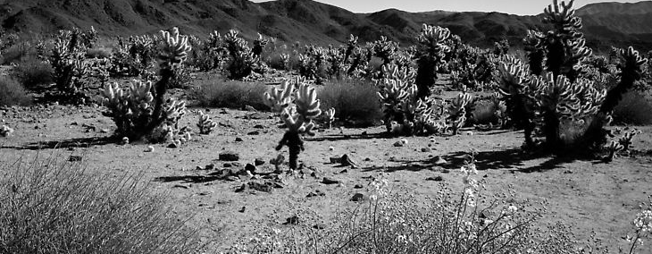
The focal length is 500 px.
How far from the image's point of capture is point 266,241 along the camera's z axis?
4300 millimetres

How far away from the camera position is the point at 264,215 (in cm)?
515

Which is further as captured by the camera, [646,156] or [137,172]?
[646,156]

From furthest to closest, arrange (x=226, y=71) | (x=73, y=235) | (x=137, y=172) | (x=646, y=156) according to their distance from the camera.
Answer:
(x=226, y=71)
(x=646, y=156)
(x=137, y=172)
(x=73, y=235)

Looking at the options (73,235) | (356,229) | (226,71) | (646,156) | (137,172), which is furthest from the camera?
(226,71)

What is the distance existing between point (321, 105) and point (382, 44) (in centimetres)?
1089

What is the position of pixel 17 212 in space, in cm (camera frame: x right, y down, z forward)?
(-197, 54, 315)

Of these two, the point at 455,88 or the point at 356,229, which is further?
the point at 455,88

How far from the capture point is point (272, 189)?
19.9 ft

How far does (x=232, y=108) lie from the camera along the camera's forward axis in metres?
12.8

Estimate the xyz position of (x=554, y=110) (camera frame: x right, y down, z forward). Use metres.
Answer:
(3.78, -0.28, 8.52)

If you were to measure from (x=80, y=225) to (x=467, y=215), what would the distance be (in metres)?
3.55

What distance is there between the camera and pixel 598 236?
4.91 m

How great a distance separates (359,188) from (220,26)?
196ft

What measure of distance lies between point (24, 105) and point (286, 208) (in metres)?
8.92

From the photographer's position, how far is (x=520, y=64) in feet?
30.6

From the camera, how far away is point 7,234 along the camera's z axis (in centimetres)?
314

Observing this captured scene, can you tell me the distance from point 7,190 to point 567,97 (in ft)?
26.6

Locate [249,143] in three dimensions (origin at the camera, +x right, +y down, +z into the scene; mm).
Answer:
(-1371, 295, 8994)

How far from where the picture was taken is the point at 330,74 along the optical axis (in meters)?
18.5

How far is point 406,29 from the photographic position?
70202 mm

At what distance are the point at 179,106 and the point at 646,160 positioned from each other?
7.93m

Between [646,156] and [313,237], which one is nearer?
[313,237]
